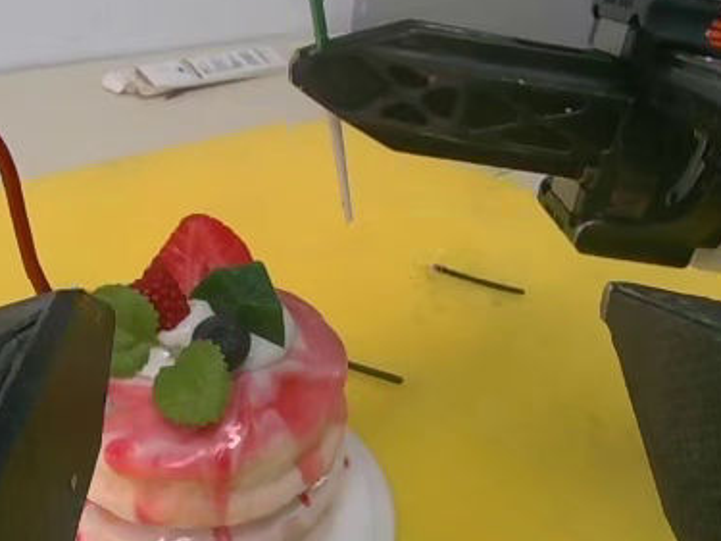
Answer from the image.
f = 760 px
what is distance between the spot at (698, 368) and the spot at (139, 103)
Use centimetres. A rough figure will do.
61 centimetres

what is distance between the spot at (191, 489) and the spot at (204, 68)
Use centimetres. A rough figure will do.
60 centimetres

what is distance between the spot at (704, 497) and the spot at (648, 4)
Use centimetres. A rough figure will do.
12 centimetres

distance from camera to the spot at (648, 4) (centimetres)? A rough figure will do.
16 centimetres

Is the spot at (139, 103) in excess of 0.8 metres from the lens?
no

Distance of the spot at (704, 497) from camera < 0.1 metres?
yes

